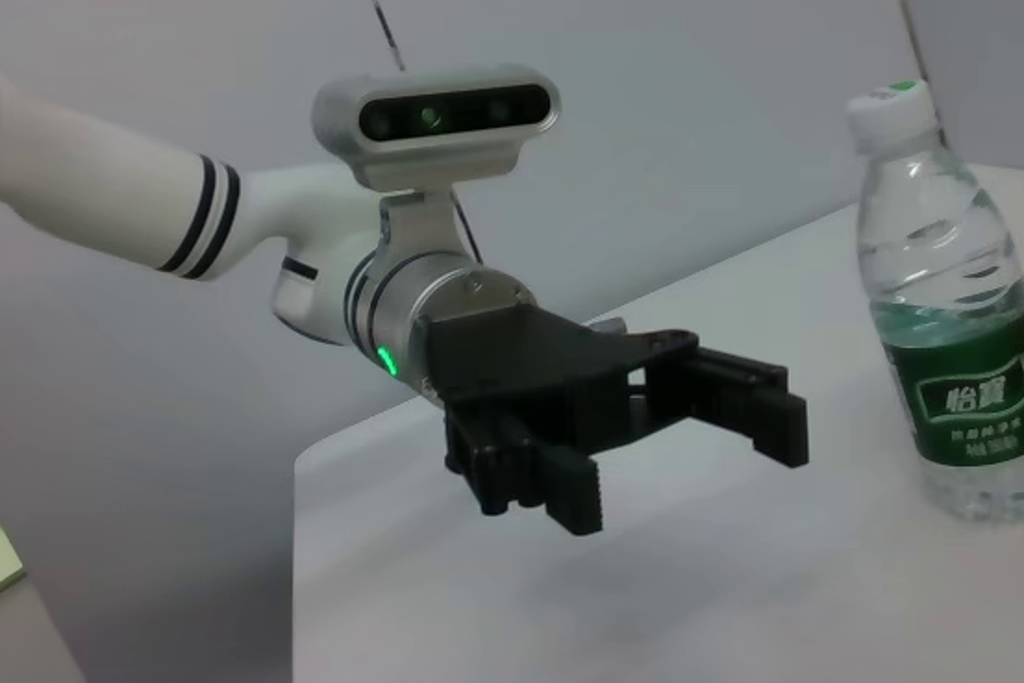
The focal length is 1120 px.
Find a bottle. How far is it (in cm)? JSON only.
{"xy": [939, 265], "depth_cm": 43.2}
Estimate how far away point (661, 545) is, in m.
0.549
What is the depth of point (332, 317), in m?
0.534
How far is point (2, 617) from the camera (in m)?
1.371
